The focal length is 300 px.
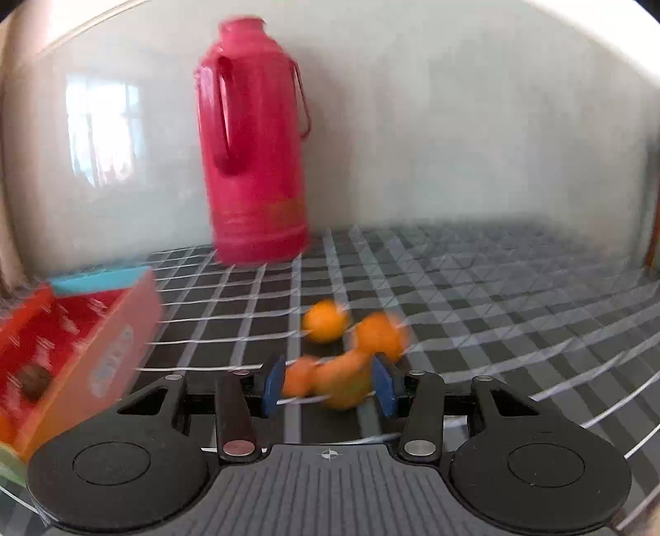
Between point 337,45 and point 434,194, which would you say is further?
point 434,194

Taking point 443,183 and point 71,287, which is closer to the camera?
point 71,287

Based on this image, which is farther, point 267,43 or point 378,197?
point 378,197

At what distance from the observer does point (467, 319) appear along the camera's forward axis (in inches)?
10.14

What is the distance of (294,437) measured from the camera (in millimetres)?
162

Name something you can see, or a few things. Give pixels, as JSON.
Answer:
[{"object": "red tray", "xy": [62, 330]}, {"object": "dark brown fruit", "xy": [35, 377]}]

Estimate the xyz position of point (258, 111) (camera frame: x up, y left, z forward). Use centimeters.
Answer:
(20.8, 8.6, 32.2)

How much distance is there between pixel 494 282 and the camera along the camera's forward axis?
317 mm

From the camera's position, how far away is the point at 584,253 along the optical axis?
0.379 m

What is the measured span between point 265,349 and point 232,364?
0.029 m

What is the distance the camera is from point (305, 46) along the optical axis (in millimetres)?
402

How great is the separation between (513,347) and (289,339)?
185 mm

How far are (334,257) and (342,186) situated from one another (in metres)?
0.167

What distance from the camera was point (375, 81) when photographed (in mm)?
438

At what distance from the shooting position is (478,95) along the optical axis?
0.452 meters

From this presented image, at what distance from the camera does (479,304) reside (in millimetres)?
280

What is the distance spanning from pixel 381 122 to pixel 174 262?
0.410 meters

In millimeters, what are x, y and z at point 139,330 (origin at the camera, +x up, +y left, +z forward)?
(-40, 168, 234)
